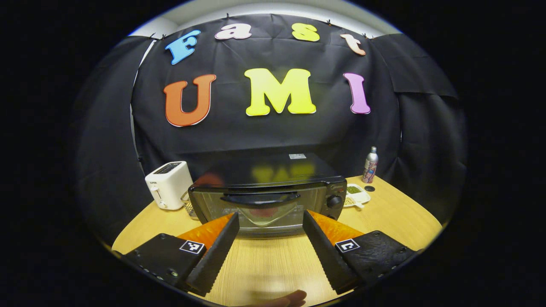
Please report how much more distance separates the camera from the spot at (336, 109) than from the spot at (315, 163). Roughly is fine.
24 centimetres
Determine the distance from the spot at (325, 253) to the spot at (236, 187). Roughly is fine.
18 centimetres
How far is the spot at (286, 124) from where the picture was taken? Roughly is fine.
57 centimetres
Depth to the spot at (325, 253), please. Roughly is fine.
7 centimetres
